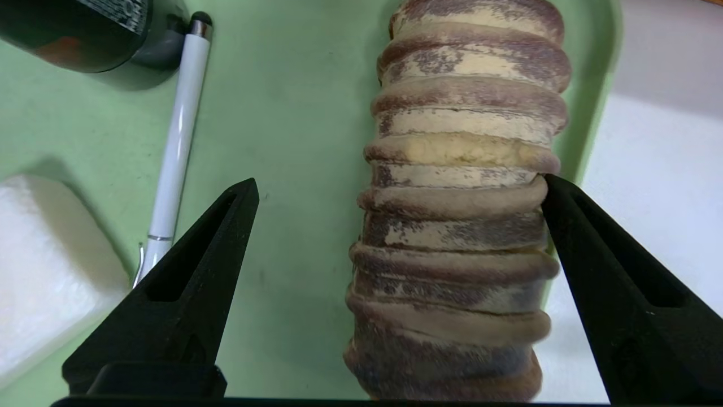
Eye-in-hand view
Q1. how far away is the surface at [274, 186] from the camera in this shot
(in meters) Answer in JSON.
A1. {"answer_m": 0.152}

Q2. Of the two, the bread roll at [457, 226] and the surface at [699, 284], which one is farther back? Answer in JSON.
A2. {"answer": "surface at [699, 284]"}

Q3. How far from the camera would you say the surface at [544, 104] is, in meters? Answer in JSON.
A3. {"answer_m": 0.107}

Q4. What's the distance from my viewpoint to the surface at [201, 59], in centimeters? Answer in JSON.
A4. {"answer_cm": 14.7}

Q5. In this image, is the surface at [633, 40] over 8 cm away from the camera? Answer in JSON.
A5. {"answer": true}

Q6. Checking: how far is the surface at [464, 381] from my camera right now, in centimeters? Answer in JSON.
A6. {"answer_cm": 9.7}

